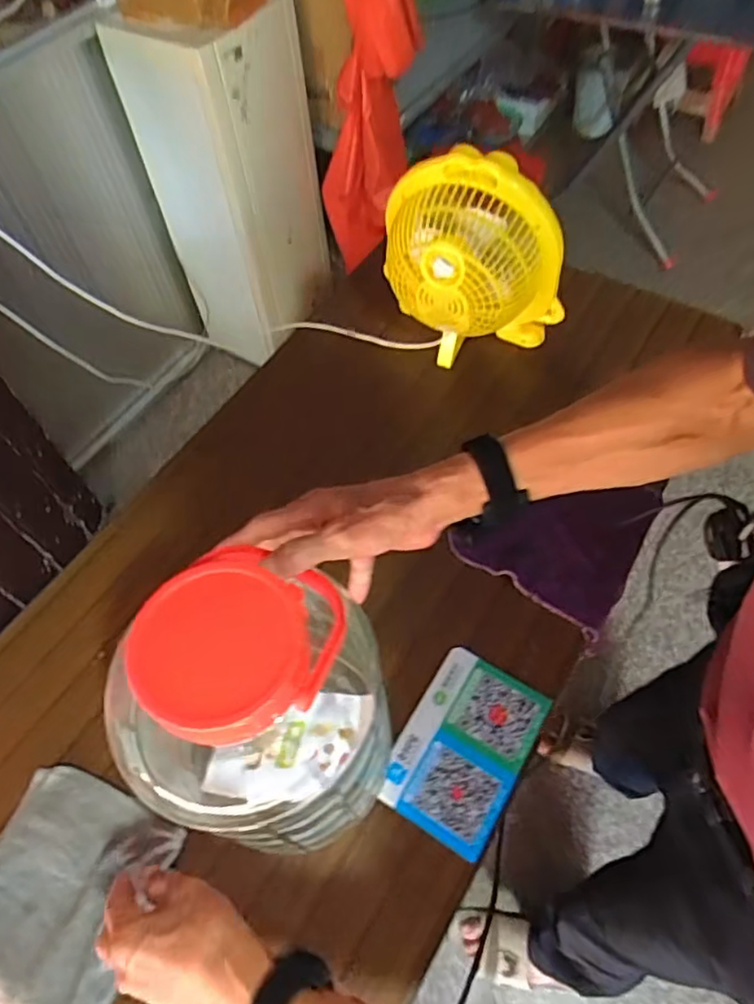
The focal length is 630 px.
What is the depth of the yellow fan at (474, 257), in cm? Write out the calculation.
Edges: (452, 148), (452, 365)
True size ≈ 28.4 cm
Size in the image = 365 − 148 = 217 px
Depth = focal length × true size / size in the image = 630 × 28.4 / 217 = 82.5 cm
